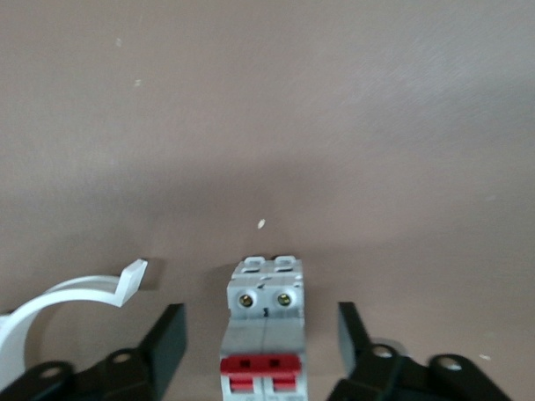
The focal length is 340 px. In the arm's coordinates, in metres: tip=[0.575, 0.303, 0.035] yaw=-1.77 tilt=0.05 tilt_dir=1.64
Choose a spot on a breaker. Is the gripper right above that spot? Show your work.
Breaker: pixel (264, 306)
Going straight down, the gripper lands at: (261, 315)
Offset right in the image ≈ 0.002 m
Offset up in the image ≈ 0.006 m
Image right, in the arm's axes = (cos(yaw), sin(yaw)) = (cos(-1.77), sin(-1.77)) = (-0.198, -0.980)
Image up, in the arm's axes = (-sin(yaw), cos(yaw)) = (0.980, -0.198)
Move = offset right × image right + offset up × image up = 0.002 × (-0.198, -0.980) + 0.006 × (0.980, -0.198) = (0.005, -0.003) m
Goal = tip + move = (0.575, 0.303) + (0.005, -0.003) = (0.580, 0.300) m
Length of the move = √(0.005² + (-0.003)²) = 0.006 m
Lined up (within 0.02 m)? 0.006 < 0.02, so yes
